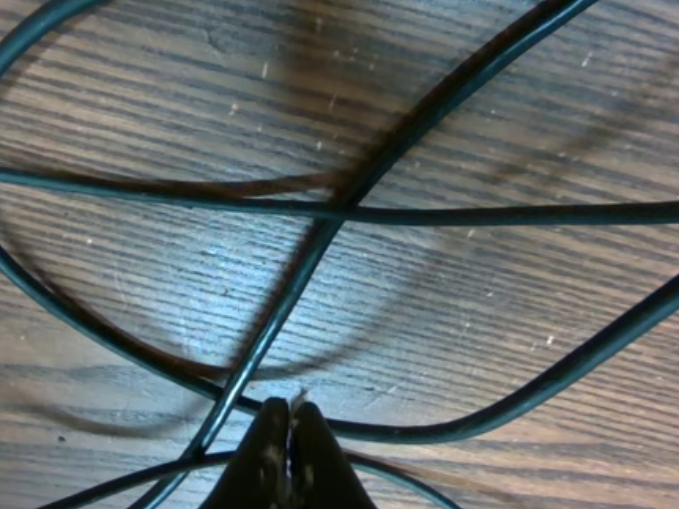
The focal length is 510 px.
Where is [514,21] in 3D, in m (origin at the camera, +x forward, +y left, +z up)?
(0.103, -0.034, 0.046)

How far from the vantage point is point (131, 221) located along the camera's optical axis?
0.400 feet

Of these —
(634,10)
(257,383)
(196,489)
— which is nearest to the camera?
(634,10)

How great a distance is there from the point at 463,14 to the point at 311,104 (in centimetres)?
3.5

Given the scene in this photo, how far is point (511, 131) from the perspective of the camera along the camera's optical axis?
4.44 inches

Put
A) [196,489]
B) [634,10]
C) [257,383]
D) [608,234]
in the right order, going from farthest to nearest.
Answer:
[196,489] > [257,383] > [608,234] > [634,10]

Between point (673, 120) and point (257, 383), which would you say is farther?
point (257, 383)

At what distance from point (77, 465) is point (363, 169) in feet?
0.446

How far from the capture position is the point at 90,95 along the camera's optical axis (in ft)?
0.354

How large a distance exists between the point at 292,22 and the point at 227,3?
0.53 inches

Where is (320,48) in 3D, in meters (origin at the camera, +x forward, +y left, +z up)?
(0.104, 0.004, 0.042)

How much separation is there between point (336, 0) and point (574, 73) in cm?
5.0

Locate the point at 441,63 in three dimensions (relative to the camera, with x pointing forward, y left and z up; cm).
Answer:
(10.6, -2.1, 3.9)

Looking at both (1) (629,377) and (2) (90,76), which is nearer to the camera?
(2) (90,76)

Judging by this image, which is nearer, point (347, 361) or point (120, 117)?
point (120, 117)

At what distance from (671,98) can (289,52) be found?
0.079 m

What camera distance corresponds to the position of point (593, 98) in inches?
4.31

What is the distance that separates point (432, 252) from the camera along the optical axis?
126mm

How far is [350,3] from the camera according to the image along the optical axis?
3.95 inches

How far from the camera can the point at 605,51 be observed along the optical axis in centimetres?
10.5

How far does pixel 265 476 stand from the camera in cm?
6.5

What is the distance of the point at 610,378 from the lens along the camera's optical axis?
14.4 cm

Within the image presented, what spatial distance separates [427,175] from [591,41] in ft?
0.134
